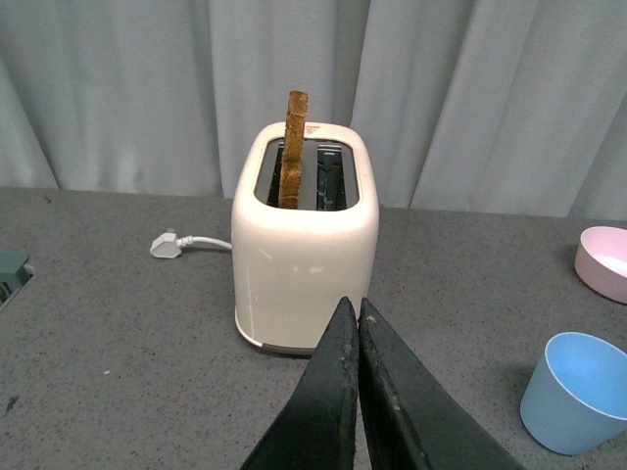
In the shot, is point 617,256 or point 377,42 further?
point 617,256

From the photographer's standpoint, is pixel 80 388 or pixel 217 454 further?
pixel 80 388

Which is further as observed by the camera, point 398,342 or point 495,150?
point 495,150

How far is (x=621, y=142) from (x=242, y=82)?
1.822ft

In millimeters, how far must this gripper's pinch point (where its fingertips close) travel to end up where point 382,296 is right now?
378

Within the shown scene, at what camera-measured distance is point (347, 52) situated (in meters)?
0.504

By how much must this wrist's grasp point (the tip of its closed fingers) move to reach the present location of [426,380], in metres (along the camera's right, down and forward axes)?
(0.010, 0.007, -0.032)

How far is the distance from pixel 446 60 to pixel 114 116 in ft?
1.528

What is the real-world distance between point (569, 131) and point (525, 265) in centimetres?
20.2

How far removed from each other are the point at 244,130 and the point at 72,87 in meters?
0.245

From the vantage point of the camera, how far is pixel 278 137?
41.8 cm

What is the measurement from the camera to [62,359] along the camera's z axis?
37.3cm

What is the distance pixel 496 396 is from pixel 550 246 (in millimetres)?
308

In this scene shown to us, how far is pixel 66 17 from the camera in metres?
0.484

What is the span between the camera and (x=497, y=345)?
1.375 ft

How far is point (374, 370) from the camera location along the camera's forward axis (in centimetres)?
7.6

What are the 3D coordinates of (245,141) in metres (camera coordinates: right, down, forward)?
(-0.098, -0.144, 0.567)

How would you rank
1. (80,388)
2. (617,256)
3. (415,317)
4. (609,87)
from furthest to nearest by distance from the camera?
(617,256), (609,87), (415,317), (80,388)

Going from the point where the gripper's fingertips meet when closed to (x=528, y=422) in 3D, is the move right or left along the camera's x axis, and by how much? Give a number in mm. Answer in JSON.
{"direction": "right", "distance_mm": 177}

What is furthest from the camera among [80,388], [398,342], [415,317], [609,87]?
[609,87]

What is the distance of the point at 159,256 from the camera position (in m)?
0.497

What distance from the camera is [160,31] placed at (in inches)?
19.05

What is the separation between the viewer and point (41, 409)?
1.088 feet

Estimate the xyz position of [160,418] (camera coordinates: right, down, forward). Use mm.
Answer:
(-131, 152, 332)

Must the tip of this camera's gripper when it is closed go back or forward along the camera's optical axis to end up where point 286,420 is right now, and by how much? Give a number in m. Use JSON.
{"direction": "back", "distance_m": 0.040}

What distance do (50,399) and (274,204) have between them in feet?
0.857

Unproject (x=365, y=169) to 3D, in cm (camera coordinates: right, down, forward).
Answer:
(5.0, -6.7, 37.3)
